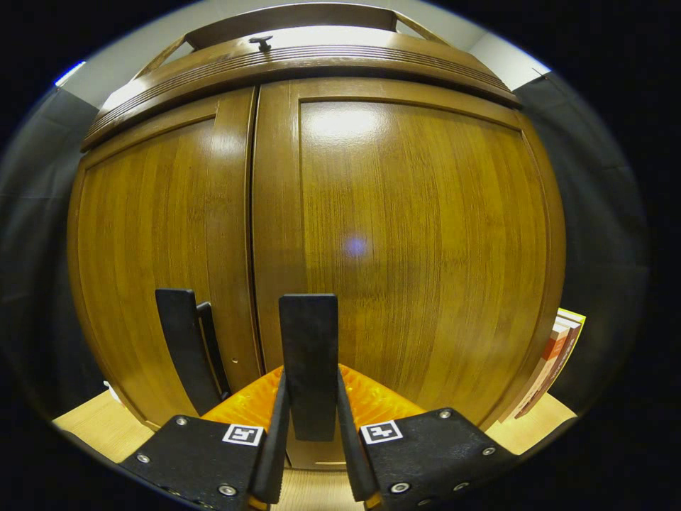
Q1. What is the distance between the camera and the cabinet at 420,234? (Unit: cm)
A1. 16.2 centimetres

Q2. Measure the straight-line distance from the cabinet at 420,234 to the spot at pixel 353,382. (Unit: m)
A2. 0.123 metres

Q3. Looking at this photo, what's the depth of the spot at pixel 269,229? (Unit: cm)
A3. 14.4 centimetres

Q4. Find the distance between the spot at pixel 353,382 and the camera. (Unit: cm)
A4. 11.4 centimetres

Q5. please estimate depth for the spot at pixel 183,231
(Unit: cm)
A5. 14.8 centimetres

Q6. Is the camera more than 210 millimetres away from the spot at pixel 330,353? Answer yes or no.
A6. No

